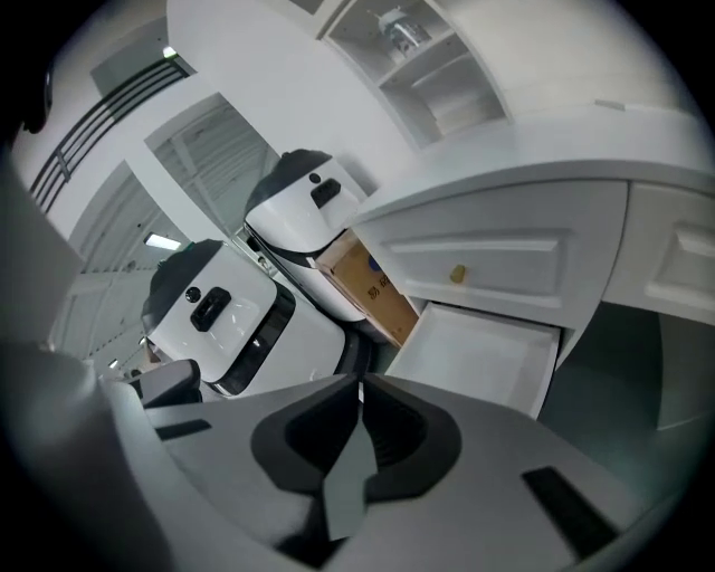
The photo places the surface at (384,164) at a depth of 75.2cm.
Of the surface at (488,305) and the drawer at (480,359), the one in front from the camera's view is the surface at (488,305).
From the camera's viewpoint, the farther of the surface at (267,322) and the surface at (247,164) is the surface at (247,164).
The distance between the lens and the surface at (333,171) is 69.0cm.
